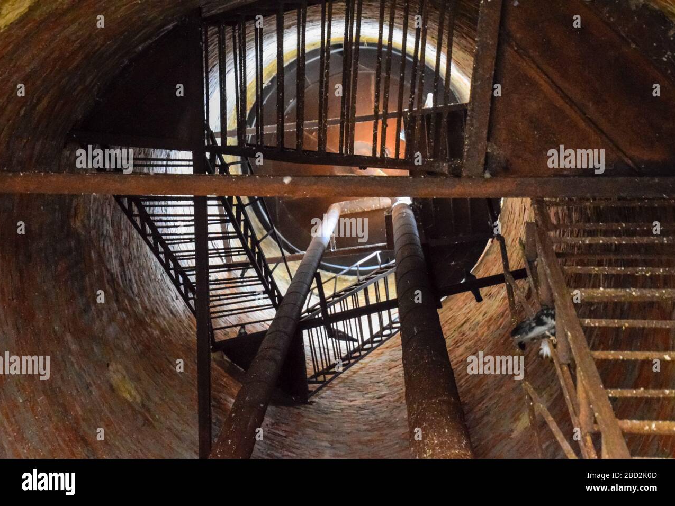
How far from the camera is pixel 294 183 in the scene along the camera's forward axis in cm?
467

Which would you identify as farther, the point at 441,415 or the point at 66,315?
the point at 66,315

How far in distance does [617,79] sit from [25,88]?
14.8 feet

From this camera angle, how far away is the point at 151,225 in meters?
8.19

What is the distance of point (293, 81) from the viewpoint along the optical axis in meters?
17.3

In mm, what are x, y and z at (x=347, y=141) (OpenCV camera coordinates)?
(96, -1057, 6121)

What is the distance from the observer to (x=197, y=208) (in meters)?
6.85

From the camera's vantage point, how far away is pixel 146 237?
844 centimetres

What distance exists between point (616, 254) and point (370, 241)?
42.0 ft

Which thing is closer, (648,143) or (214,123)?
(648,143)

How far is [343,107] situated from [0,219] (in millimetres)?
3152

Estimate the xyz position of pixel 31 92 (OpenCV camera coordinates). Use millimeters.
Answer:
(-2450, -1286, 5175)

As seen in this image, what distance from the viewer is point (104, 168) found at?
7645mm

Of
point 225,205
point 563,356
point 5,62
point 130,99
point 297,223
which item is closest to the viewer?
point 563,356

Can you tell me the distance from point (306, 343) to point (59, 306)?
8104mm

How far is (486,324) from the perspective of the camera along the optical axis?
9.66 meters

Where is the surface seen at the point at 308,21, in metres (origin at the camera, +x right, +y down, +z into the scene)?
(-0.45, -3.63, 10.13)

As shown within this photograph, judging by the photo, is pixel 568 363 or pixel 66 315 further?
pixel 66 315

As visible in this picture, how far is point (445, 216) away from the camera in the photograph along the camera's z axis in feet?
35.4

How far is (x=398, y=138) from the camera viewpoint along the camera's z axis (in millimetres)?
5784

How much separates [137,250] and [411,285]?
13.2 feet

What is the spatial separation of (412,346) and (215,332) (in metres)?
5.30

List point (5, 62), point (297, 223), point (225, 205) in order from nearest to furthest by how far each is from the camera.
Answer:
point (5, 62) < point (225, 205) < point (297, 223)
